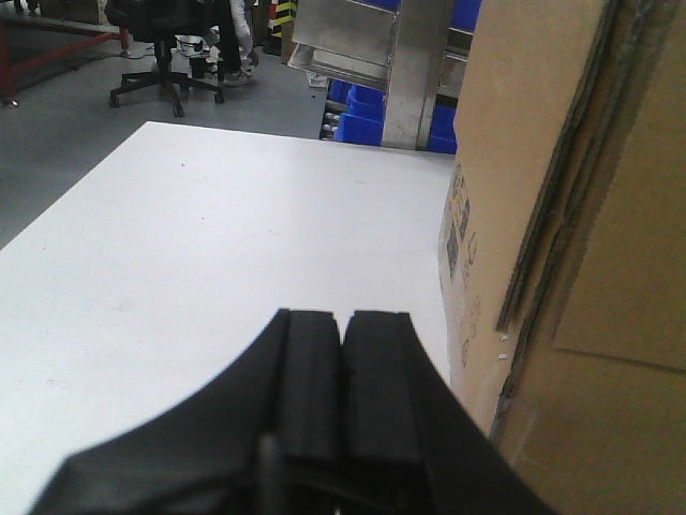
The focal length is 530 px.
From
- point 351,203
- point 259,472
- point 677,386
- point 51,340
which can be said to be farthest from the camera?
point 351,203

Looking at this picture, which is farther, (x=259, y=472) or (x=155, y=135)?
(x=155, y=135)

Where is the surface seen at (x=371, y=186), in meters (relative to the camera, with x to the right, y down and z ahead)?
(0.047, -0.055, 0.609)

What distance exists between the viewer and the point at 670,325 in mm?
183

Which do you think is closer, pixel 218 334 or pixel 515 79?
pixel 515 79

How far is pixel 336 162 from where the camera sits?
663 millimetres

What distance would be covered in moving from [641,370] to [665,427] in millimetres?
33

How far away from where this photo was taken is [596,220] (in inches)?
6.66

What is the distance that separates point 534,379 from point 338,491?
154mm

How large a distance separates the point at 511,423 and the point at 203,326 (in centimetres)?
22.1

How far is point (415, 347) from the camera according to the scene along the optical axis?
0.323 ft

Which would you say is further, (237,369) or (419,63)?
(419,63)

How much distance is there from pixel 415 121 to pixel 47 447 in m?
0.592

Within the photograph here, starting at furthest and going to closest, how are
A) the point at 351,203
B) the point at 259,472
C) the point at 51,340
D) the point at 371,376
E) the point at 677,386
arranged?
the point at 351,203 → the point at 51,340 → the point at 677,386 → the point at 371,376 → the point at 259,472

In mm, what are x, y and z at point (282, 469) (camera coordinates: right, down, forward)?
(-6, 30, 69)

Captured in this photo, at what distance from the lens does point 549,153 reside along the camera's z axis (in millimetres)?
182

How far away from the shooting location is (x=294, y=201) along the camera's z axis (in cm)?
55.7

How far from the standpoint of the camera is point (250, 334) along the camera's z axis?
36.4 centimetres

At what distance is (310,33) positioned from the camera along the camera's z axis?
0.714 meters

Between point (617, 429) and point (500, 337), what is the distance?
5.5 centimetres

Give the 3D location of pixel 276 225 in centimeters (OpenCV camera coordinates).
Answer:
(-5.3, -0.8, 50.7)

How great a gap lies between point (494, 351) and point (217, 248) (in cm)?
28.5

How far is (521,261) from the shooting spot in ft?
0.664
